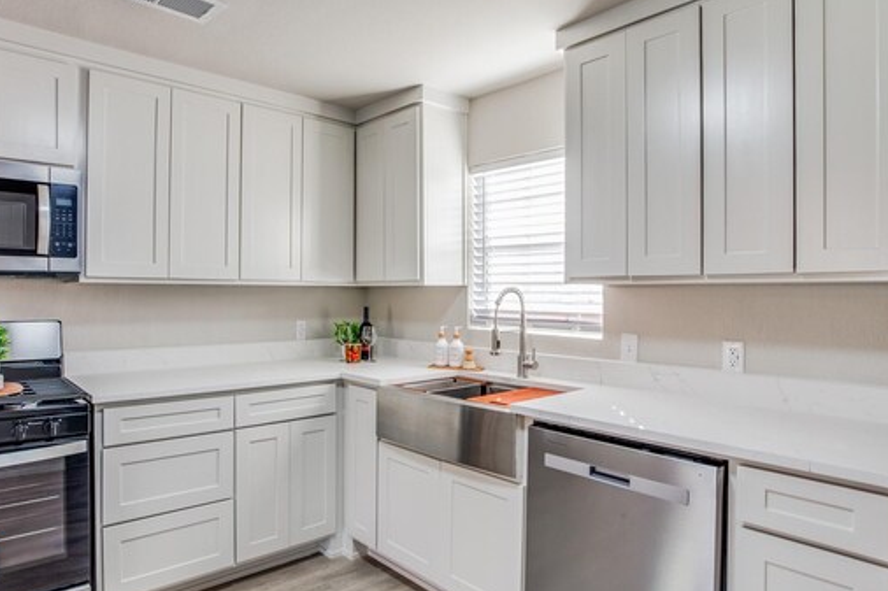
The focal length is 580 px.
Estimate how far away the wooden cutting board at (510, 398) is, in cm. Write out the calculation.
Edges: (469, 400), (563, 391)
Actual size ≈ 39.5 cm
Size in pixels = √((563 − 469)² + (400 − 391)²) = 94 px
Depth = focal length × actual size ÷ size in pixels = 580 × 39.5 ÷ 94 = 243.7 cm
